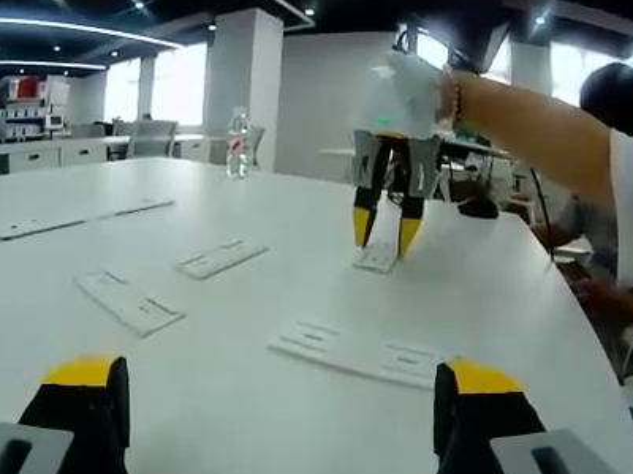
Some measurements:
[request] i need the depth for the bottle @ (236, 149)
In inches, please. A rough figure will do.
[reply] 31 in.
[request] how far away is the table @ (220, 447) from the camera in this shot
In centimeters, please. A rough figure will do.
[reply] 12 cm.
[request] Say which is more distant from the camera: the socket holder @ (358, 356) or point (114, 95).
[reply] Point (114, 95).
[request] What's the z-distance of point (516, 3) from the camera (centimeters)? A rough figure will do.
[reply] 246 cm.
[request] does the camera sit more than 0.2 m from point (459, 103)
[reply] Yes.
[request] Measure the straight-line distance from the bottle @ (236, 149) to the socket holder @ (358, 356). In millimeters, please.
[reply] 703 mm.
